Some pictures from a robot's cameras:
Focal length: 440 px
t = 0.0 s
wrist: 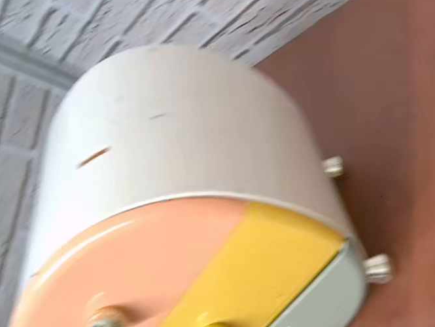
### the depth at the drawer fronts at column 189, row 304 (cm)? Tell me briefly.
Its depth is about 30.4 cm.

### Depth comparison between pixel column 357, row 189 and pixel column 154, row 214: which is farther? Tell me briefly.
Pixel column 357, row 189 lies farther out.

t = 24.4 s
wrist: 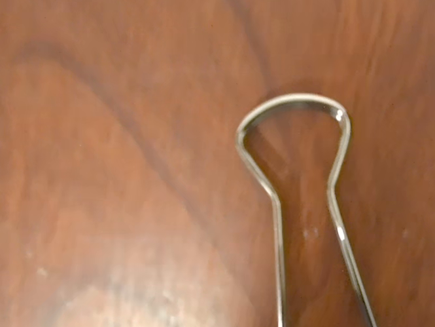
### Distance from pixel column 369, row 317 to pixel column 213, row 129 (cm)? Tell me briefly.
About 4.3 cm.

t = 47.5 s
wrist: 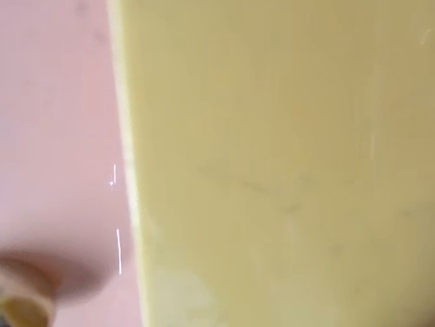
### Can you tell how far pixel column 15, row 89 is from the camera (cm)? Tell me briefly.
About 8.0 cm.

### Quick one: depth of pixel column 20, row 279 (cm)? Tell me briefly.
Maybe 9.9 cm.

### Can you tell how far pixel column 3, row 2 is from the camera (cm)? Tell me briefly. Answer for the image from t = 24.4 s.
The depth is 8.6 cm.

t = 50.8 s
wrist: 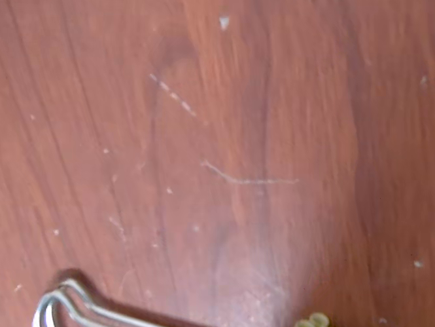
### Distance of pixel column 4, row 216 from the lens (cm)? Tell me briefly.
Approximately 12.6 cm.

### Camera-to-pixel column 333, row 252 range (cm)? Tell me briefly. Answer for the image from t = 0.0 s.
Estimated at 29.2 cm.

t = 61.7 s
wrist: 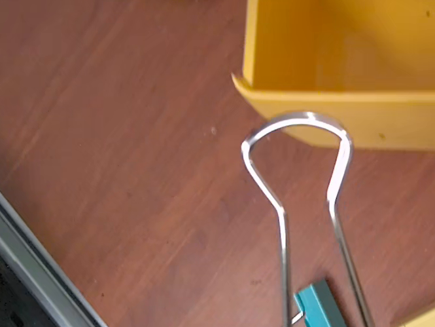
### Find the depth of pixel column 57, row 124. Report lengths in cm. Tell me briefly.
Close to 42.1 cm.

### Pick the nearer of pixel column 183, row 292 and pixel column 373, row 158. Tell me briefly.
Pixel column 373, row 158.

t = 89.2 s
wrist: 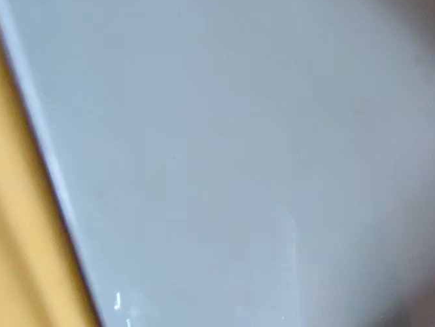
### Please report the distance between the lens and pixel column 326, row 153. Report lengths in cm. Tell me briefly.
Looks like 5.9 cm.

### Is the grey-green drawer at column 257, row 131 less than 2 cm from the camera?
no

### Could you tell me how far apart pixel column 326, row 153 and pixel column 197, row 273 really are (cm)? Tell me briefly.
My estimate is 2.6 cm.

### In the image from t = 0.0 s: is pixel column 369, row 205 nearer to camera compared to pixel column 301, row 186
no

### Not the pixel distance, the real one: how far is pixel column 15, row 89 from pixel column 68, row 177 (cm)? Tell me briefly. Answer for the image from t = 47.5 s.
Approximately 1.7 cm.

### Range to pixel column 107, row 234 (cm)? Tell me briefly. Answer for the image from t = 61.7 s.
Roughly 38.8 cm from the viewpoint.

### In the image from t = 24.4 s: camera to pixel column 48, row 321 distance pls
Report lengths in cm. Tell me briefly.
Its depth is about 9.8 cm.

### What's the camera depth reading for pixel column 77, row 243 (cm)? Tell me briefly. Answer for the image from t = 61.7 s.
The camera is 39.9 cm from pixel column 77, row 243.

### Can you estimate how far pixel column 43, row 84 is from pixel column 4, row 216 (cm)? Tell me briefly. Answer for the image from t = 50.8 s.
~3.4 cm

